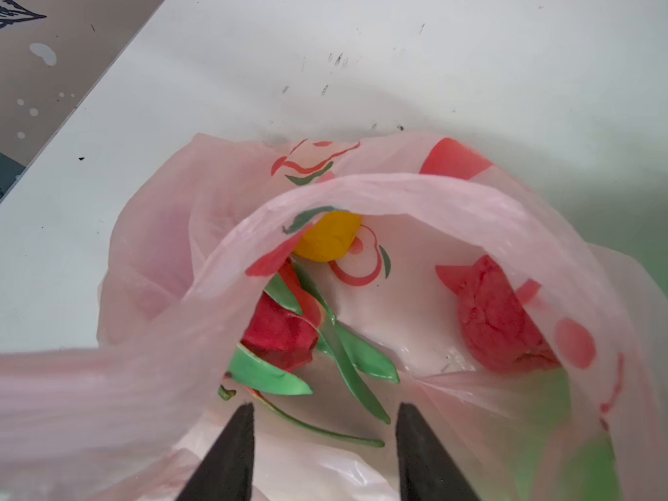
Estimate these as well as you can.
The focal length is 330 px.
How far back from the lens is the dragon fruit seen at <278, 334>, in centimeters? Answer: About 19.6 centimeters.
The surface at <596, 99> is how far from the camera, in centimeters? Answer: About 29.1 centimeters.
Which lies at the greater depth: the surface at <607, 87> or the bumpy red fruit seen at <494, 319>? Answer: The surface at <607, 87>.
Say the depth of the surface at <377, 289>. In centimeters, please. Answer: About 26.3 centimeters.
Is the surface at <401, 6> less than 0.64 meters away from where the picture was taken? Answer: Yes.
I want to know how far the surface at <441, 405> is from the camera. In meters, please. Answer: About 0.235 meters.
